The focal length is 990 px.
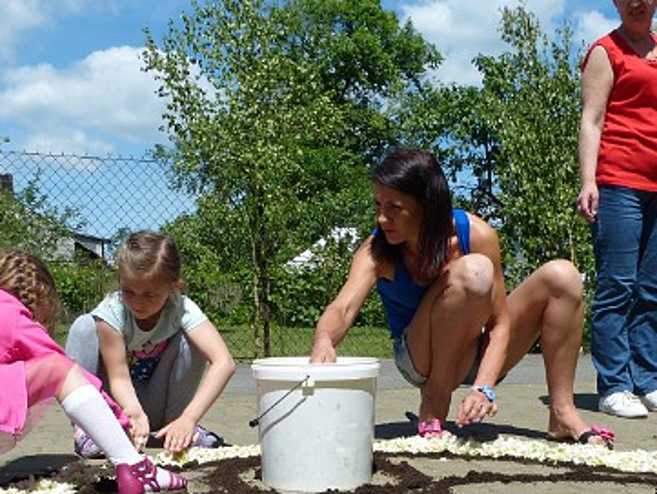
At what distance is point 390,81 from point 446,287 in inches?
1594

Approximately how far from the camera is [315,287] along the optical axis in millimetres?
10649

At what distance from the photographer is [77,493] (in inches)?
130

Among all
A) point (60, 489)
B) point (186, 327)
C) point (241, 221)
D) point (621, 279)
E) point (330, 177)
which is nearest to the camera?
point (60, 489)

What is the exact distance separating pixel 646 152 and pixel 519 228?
657cm

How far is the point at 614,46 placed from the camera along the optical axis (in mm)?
5274

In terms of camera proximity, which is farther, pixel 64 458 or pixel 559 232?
pixel 559 232

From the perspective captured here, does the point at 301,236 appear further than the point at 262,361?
Yes

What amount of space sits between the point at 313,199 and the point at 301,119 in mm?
955

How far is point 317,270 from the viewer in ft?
35.1

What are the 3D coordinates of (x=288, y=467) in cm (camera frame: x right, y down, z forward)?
(-14, 74, 333)

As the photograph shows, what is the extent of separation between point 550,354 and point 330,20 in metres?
41.5

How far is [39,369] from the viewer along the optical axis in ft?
10.6

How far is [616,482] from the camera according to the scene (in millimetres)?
3516

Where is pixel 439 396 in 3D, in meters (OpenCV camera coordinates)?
(0.48, 0.65, 4.30)

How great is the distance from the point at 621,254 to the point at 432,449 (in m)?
1.74

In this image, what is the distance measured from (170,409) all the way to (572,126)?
27.6 ft

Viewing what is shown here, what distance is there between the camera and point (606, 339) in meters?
5.20

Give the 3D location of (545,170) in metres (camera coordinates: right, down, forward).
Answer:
(2.47, -0.87, 11.51)

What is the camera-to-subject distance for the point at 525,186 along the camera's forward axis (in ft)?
37.7

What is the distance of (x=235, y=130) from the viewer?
9750 mm

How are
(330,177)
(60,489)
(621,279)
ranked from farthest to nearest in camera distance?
(330,177), (621,279), (60,489)

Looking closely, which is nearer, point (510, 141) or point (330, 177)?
point (510, 141)
